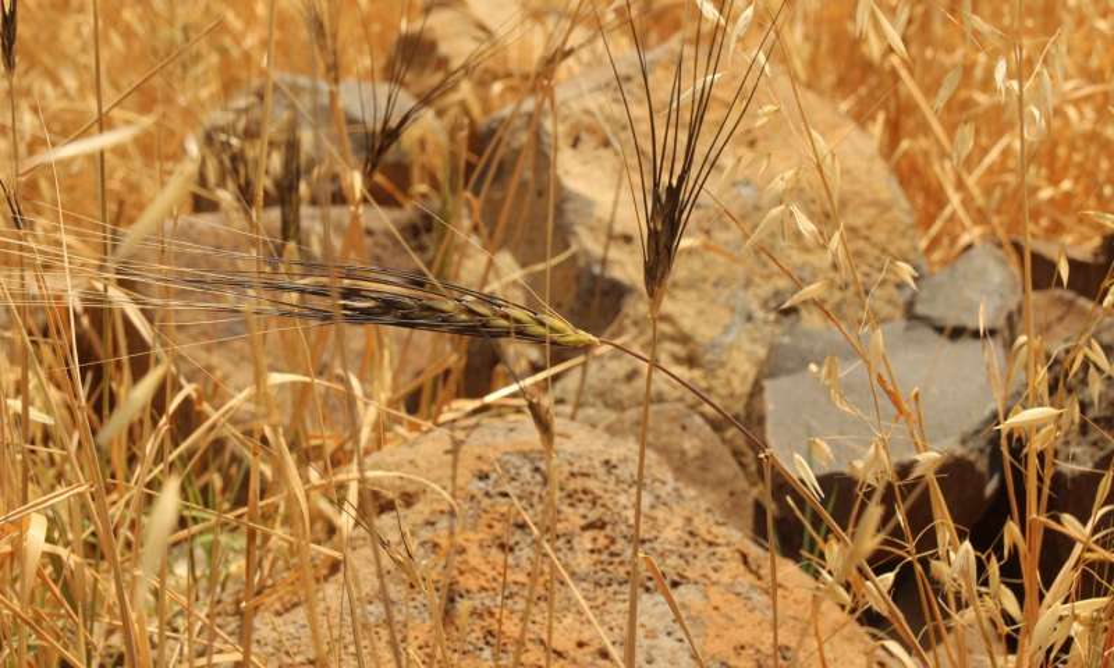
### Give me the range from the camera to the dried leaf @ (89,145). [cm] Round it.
80

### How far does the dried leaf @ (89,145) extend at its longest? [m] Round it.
0.05

